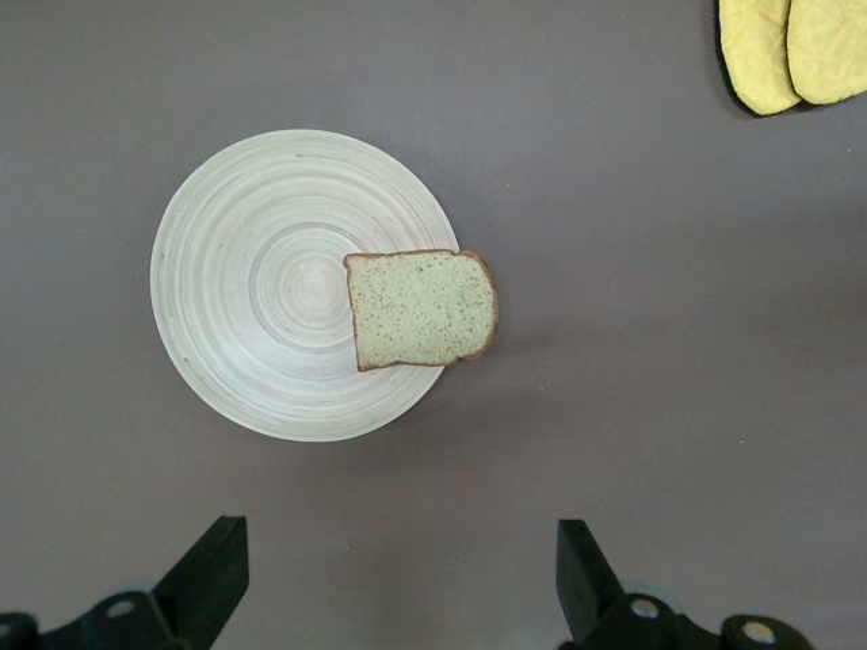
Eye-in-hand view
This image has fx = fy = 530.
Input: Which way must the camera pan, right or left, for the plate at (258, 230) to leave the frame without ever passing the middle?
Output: right
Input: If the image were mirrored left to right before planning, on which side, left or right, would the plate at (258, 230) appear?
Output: right
